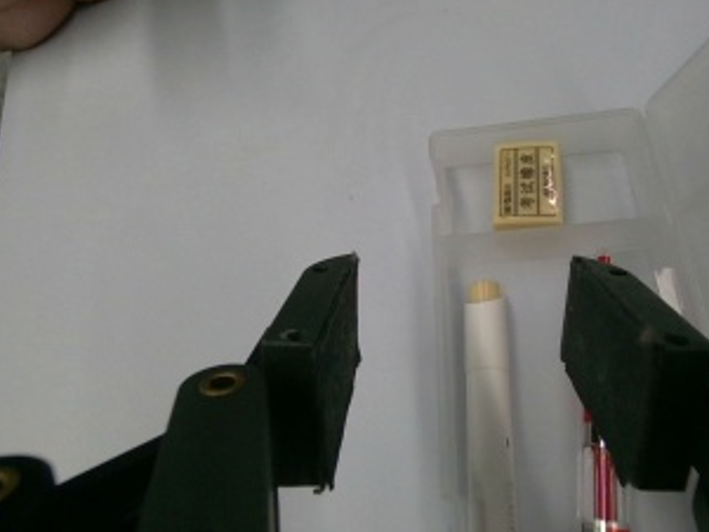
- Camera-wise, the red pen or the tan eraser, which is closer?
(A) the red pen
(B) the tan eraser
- A
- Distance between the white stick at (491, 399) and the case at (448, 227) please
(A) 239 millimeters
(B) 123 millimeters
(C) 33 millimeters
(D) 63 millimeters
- D
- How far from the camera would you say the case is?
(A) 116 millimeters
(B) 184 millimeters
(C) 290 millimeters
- B
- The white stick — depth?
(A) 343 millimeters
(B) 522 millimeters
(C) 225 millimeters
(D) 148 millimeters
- D
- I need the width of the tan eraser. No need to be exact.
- 20 millimeters.
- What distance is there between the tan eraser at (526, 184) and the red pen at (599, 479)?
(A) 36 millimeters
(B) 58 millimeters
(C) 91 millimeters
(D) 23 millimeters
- C
